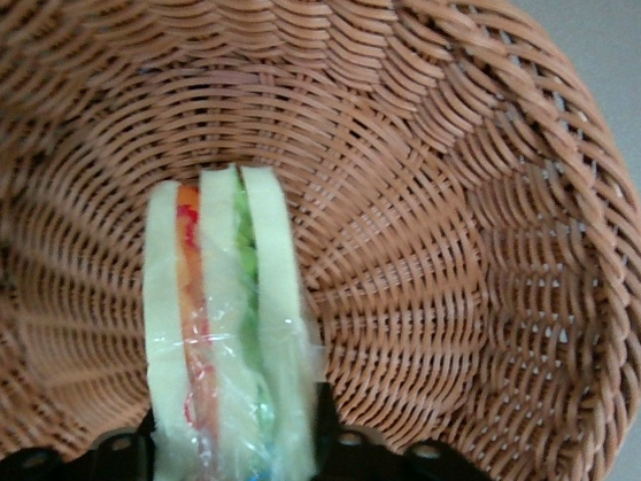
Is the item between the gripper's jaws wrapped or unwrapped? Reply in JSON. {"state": "wrapped"}
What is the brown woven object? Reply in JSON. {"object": "basket"}
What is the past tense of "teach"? Taught
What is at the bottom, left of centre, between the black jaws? A sandwich
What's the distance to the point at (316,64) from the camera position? 166 millimetres
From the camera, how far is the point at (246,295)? 133 millimetres
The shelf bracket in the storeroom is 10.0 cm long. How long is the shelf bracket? The shelf bracket is 10.0 cm long.
